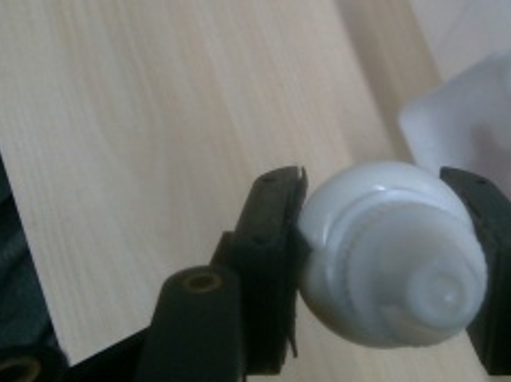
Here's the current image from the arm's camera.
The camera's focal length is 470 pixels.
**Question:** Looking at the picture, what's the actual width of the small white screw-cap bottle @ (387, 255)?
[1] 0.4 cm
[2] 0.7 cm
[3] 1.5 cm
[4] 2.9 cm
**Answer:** 4

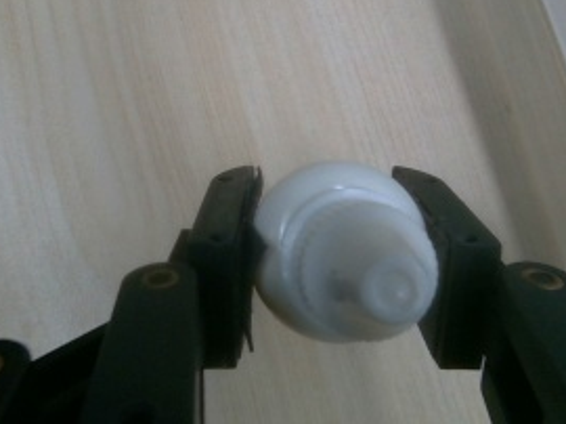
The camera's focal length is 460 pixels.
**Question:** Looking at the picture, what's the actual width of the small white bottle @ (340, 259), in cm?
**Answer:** 2.9 cm

